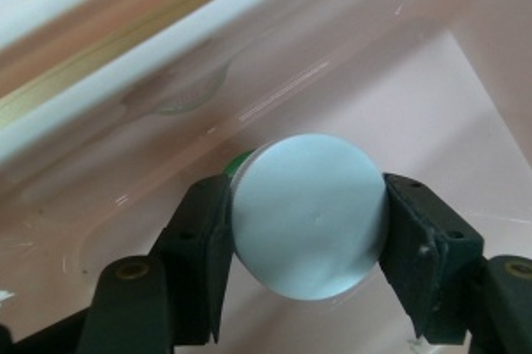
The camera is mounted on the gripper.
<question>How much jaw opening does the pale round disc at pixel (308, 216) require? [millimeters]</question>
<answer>~38 millimeters</answer>
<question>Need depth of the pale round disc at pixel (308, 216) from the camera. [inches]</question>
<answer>~3.6 inches</answer>
